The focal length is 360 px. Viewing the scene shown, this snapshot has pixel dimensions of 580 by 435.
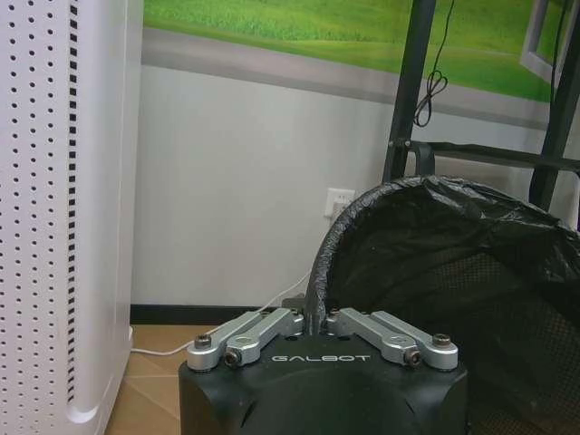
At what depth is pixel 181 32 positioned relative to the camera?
0.87 m

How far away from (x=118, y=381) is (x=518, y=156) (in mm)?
960

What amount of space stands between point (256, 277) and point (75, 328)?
2.034 feet

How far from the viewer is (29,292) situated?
42.7 centimetres

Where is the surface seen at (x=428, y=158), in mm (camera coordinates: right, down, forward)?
(312, -150, 811)

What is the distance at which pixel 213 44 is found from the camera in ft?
2.91

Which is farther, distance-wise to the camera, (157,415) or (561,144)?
(561,144)

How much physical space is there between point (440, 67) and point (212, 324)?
1.00 meters

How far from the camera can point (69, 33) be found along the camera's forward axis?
0.38 meters

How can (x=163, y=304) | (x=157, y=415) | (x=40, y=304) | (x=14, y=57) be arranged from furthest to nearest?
(x=163, y=304) → (x=157, y=415) → (x=40, y=304) → (x=14, y=57)

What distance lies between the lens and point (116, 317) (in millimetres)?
589

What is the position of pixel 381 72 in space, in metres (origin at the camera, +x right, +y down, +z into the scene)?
(0.256, -0.425, 1.000)

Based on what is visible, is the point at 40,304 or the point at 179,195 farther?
the point at 179,195

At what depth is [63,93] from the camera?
392mm

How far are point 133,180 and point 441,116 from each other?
88.2 cm

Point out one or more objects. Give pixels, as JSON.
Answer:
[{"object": "bin", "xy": [452, 272]}]

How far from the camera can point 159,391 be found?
0.75 m

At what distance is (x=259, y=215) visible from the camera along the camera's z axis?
3.323 ft
